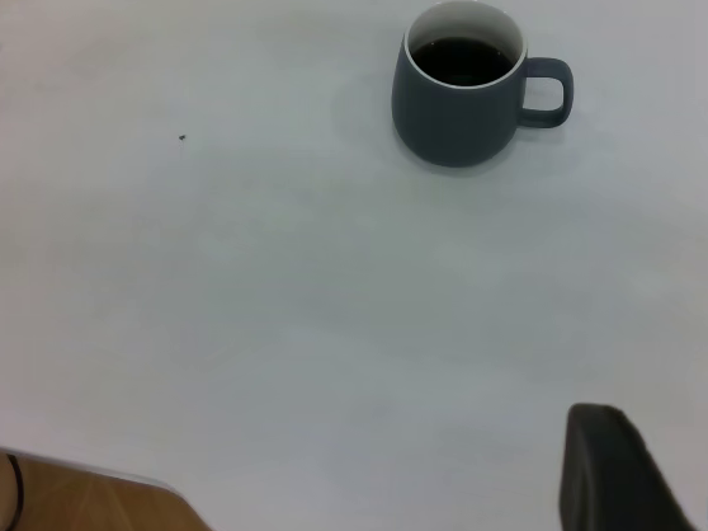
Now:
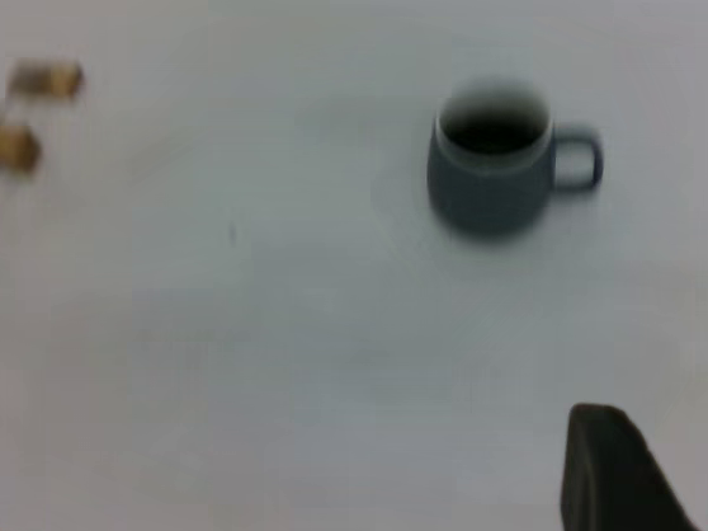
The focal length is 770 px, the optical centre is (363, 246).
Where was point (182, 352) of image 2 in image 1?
[127, 266]
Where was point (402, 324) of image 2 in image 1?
[359, 249]
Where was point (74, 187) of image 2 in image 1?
[16, 87]
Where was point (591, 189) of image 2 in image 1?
[559, 123]
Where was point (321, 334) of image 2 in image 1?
[275, 255]
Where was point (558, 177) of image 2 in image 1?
[527, 109]
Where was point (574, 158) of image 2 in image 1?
[543, 90]
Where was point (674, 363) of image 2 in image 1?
[627, 301]
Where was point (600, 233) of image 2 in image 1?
[564, 168]
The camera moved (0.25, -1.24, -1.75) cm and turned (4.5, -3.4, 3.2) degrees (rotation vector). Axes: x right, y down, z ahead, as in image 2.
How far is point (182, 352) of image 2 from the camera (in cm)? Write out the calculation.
In image 1: (127, 266)
Lens distortion: small
Corrected for the turn = (127, 266) rotated by (-4.5, 3.4, -3.2) degrees = (178, 338)
Shift in y = 338 - 352 = -14 px
Pixels from centre = 338 - 246 = 92 px
Depth = (focal length * move down - pixels from centre * move ahead) / shift = (770 * (-1.24) - 92 * (-1.75)) / (-14) = (-954.8 - (-161)) / (-14) = -793.8 / (-14) = 56.7 cm
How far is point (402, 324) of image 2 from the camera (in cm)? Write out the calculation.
In image 1: (359, 249)
Lens distortion: small
Corrected for the turn = (359, 249) rotated by (-4.5, 3.4, -3.2) degrees = (407, 309)
Shift in y = 309 - 324 = -15 px
Pixels from centre = 309 - 246 = 63 px
Depth = (focal length * move down - pixels from centre * move ahead) / shift = (770 * (-1.24) - 63 * (-1.75)) / (-15) = (-954.8 - (-110.25)) / (-15) = -844.55 / (-15) = 56.3 cm
